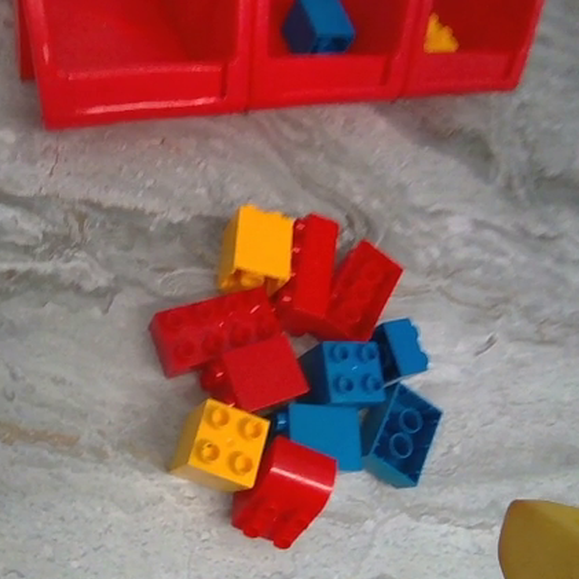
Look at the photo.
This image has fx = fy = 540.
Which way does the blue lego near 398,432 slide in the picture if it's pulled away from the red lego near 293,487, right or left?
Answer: right
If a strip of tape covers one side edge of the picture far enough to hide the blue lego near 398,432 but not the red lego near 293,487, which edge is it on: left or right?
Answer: right
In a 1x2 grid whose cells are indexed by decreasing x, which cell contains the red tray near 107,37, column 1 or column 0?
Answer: column 1
